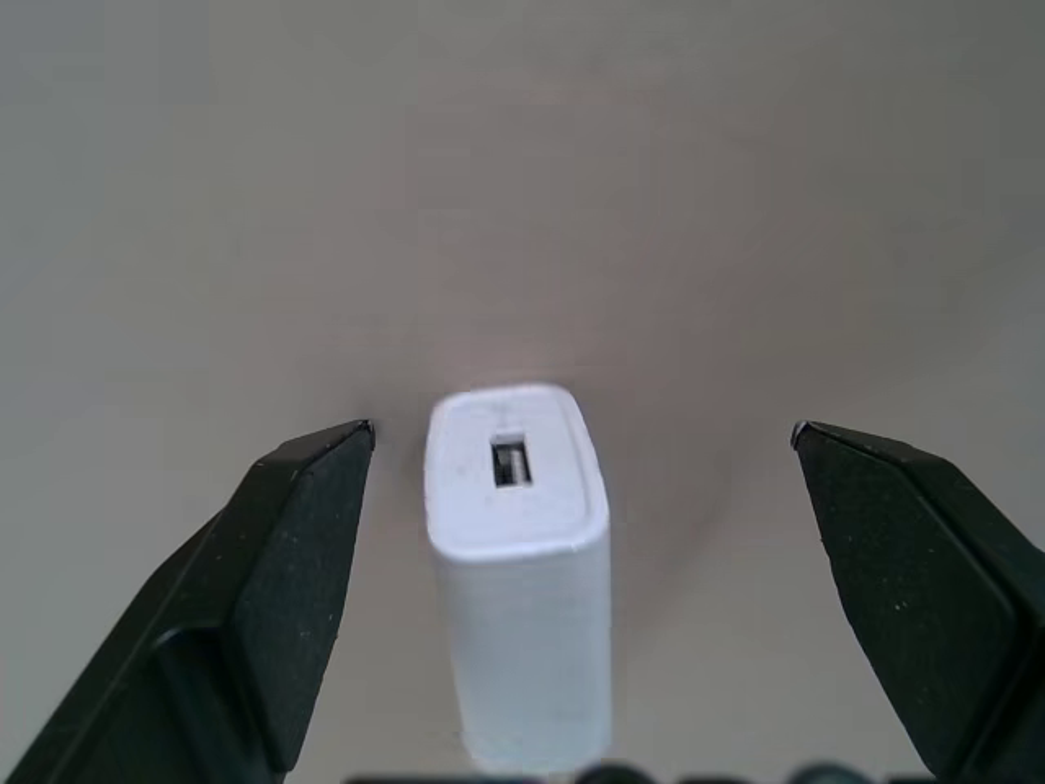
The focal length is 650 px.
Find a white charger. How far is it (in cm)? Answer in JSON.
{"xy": [518, 570], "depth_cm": 8.4}
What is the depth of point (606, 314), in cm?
10.8
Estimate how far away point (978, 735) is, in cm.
6.4
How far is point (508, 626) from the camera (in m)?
0.088
